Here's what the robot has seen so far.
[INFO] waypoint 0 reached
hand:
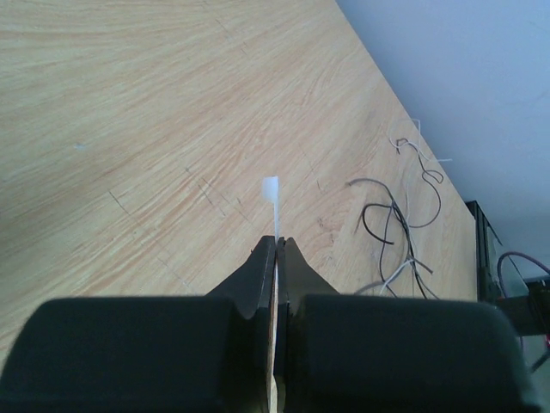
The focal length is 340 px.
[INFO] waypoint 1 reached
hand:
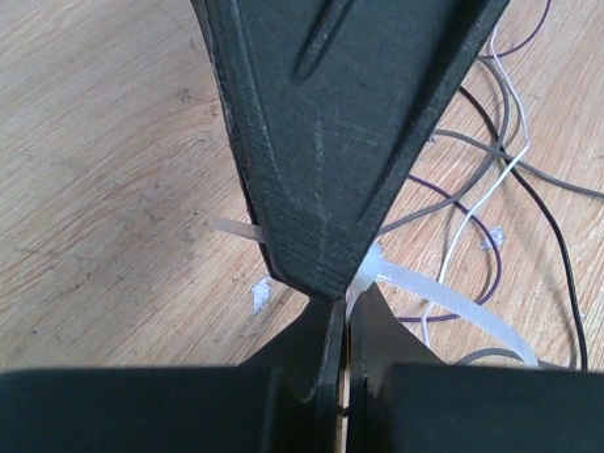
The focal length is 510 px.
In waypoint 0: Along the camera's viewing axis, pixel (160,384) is 1.2in out.
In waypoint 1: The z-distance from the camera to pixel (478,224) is 9.9in.
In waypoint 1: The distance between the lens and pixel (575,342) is 8.6in.
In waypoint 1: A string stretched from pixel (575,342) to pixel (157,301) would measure 7.2in.
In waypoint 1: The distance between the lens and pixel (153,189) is 10.1in.
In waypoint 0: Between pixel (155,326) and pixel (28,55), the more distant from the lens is pixel (28,55).
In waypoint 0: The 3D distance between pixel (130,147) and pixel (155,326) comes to 8.5in.
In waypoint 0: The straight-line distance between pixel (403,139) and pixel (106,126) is 20.4in.
